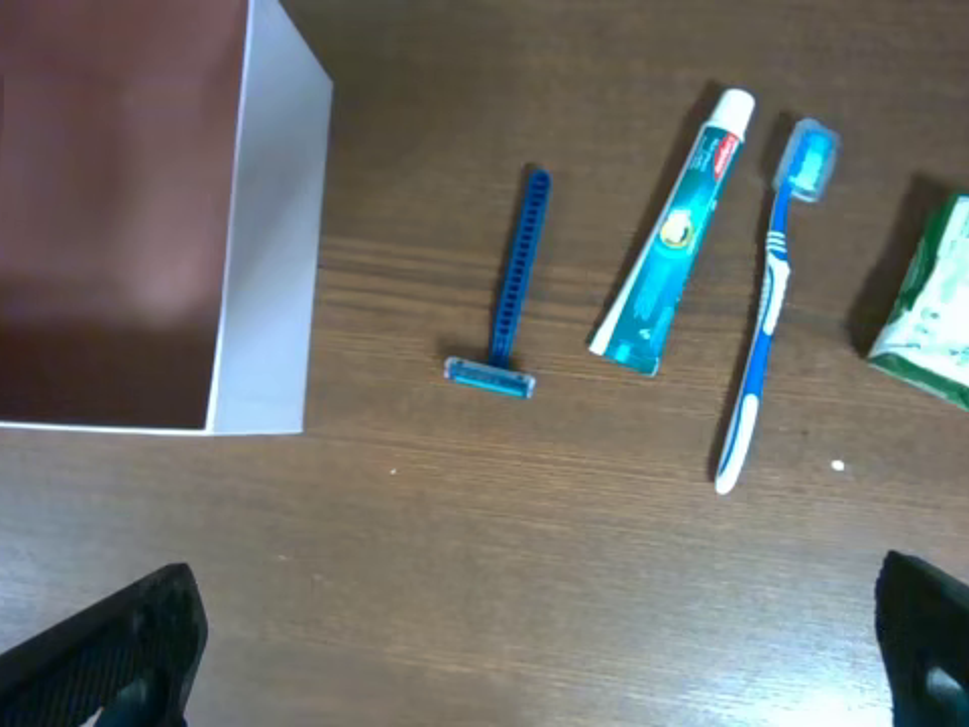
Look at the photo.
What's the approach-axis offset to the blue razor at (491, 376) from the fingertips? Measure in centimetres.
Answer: Approx. 22 centimetres.
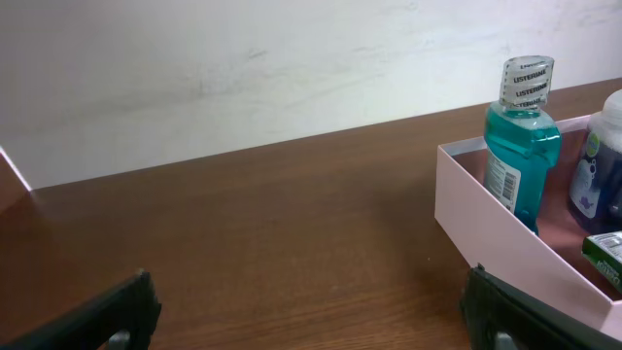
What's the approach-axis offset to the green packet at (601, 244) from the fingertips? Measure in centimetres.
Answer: Approx. 14 centimetres.
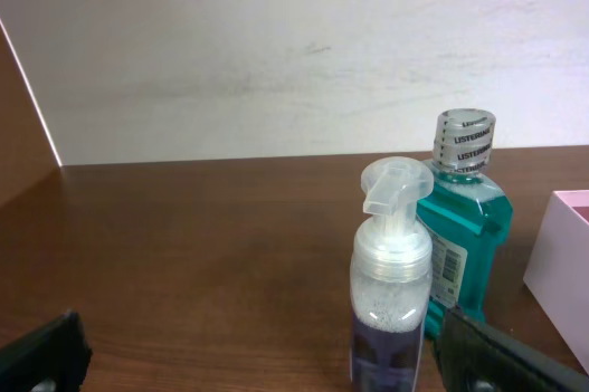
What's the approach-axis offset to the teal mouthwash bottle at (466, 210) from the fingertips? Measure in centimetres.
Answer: Approx. 13 centimetres.
